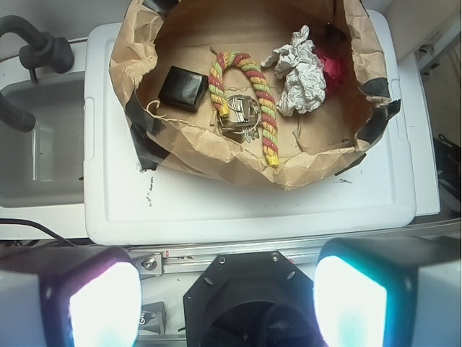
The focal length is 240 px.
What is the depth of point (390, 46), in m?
0.297
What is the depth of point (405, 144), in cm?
28.7
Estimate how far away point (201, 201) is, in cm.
28.9
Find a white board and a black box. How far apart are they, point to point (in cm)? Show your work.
White board: pixel (252, 202), depth ~ 28.7 cm
Black box: pixel (183, 87), depth ~ 27.7 cm
Offset in the image plane ~ 15.8 cm
Depth offset = 28.7 - 27.7 = 1.0 cm
Straight-line distance = sqrt(offset in the image plane**2 + depth offset**2) = sqrt(15.8**2 + 1.0**2) = 15.8 cm
